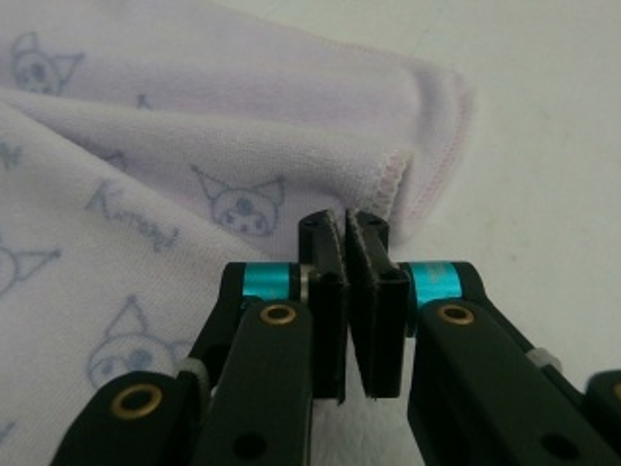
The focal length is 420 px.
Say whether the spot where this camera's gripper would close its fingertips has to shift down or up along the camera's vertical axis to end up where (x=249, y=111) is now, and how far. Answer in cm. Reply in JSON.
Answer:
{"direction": "up", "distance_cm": 5.3}

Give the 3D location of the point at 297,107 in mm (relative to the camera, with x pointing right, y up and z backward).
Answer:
(-5, 49, -164)

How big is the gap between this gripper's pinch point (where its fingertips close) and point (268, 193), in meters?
0.029

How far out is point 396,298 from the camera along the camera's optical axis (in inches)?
2.98

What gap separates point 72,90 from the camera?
0.535 feet

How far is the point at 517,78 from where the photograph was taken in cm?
18.8

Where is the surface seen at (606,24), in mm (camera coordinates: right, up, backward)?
(151, 107, -219)

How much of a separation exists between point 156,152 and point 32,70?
0.081 metres

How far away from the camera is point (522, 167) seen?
0.514 ft

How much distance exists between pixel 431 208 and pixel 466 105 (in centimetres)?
5.9

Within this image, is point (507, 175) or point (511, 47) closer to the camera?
point (507, 175)

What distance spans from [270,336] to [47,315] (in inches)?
2.51

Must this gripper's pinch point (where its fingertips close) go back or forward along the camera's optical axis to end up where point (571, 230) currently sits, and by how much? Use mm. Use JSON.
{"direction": "forward", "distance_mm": 30}

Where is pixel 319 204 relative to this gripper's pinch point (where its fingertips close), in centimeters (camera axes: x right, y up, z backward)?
(-0.3, 1.5, -1.2)

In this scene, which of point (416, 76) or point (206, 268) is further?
point (416, 76)

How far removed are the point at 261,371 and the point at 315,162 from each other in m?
0.077

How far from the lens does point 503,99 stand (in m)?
0.179

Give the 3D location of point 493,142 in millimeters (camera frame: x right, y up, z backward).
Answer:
(70, 35, -163)

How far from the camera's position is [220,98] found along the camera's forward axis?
0.161 metres

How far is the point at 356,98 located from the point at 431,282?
0.358ft

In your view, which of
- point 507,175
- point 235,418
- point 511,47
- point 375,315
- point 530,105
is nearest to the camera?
point 235,418

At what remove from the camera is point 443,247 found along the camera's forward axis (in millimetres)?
135

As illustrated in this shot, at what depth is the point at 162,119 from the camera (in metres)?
0.144

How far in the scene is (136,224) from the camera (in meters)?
0.116

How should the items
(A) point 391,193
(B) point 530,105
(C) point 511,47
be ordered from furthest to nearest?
1. (C) point 511,47
2. (B) point 530,105
3. (A) point 391,193

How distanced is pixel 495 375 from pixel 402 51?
0.171 metres

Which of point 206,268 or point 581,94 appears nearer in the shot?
point 206,268
